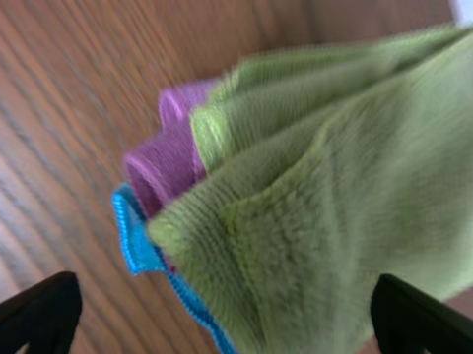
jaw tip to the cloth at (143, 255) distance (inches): 3
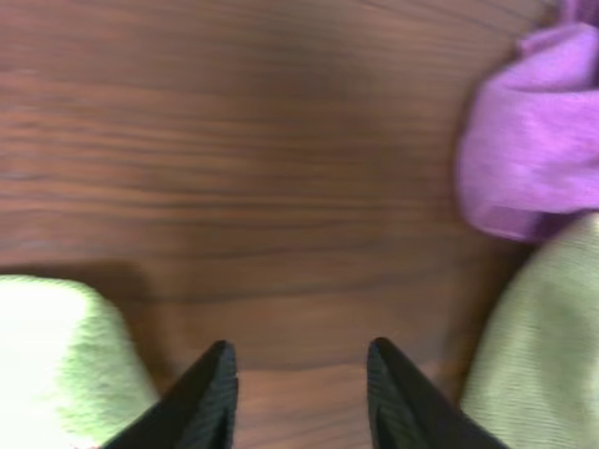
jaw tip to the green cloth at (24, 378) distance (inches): 4
